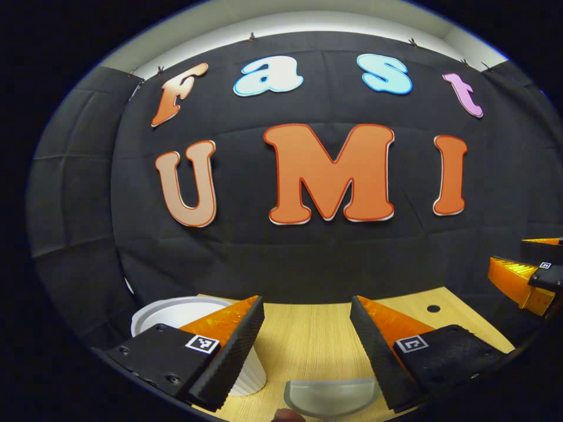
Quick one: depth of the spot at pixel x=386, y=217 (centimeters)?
about 30.1 centimeters
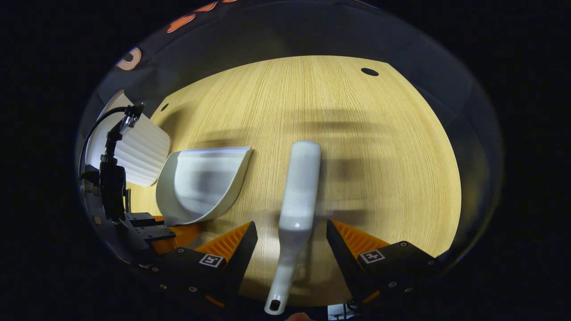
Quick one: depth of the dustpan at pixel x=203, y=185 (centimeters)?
about 21.5 centimeters
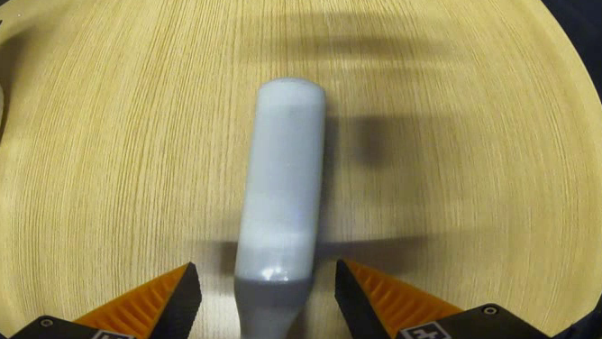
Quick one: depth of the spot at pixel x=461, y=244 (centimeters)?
about 16.6 centimeters
